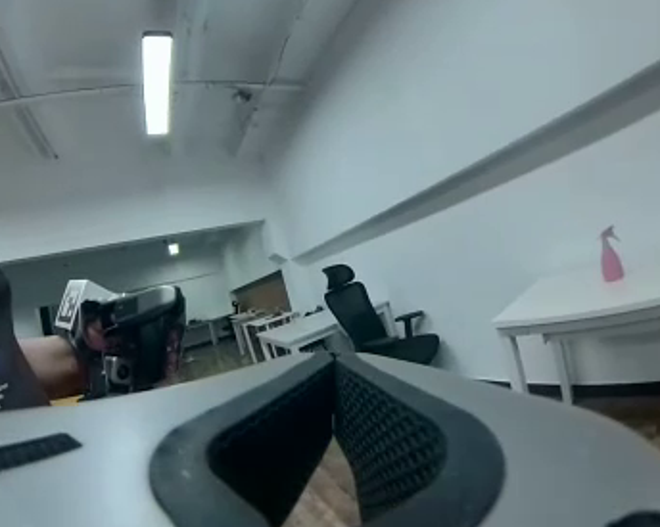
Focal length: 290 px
### I need to know which is nearer the camera, the spot at (432, 217) or the spot at (284, 131).
The spot at (432, 217)

### closest to cam between the spot at (363, 75) and the spot at (196, 158)?
The spot at (363, 75)

### I'm wondering how far the spot at (400, 163) is from the spot at (432, 217). (Unit: feet)
About 1.4 ft

